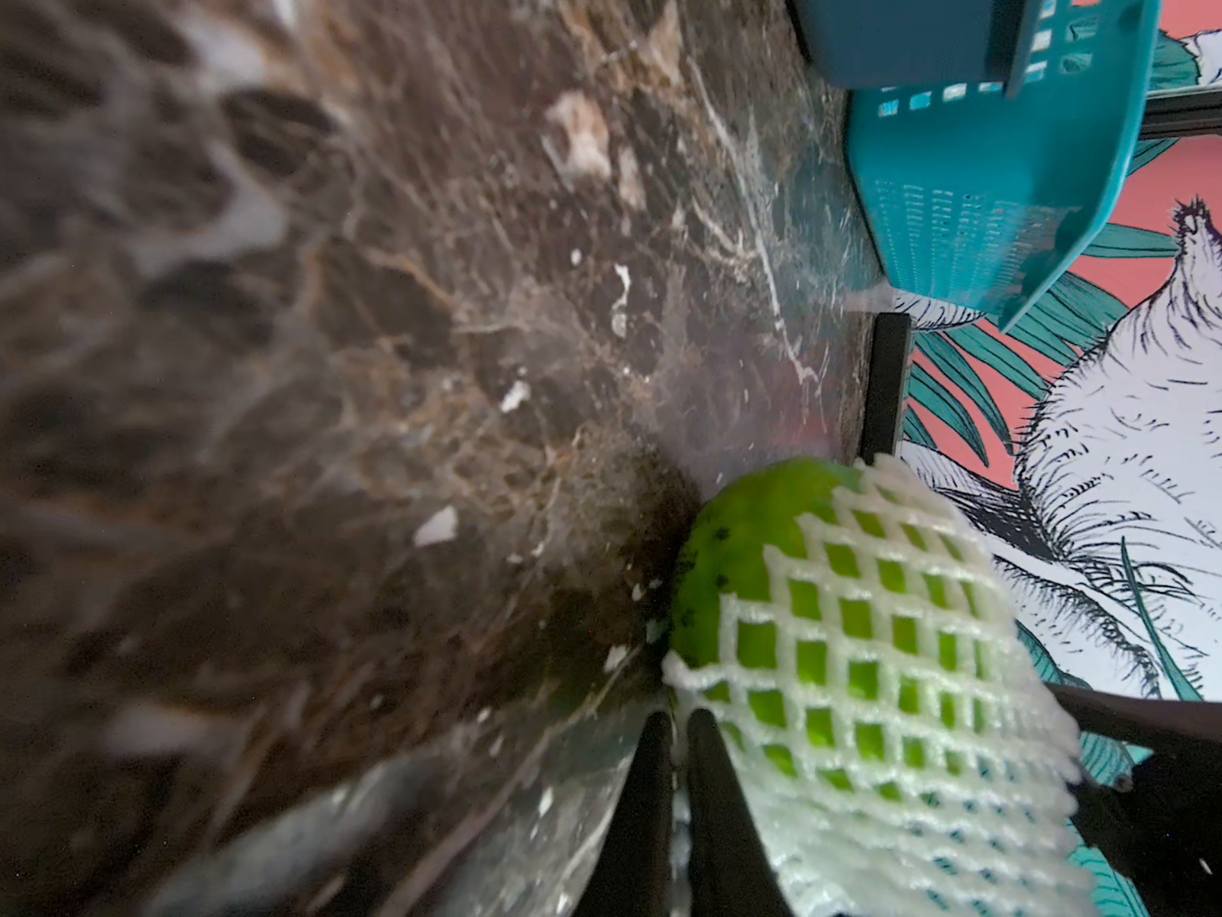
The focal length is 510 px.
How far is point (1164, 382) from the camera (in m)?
0.57
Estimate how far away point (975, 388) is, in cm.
65.1
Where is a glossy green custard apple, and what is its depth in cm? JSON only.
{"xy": [850, 654], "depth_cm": 9.2}
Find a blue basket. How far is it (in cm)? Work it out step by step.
Position in the image: (987, 170)
Endpoints: (849, 120), (1124, 172)
Size in the image = √((1124 − 849)² + (172 − 120)²) = 280 px
True size ≈ 11.2 cm
Distance = focal length × true size ÷ size in the image = 510 × 11.2 ÷ 280 = 20.4 cm
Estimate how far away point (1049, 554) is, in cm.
60.3
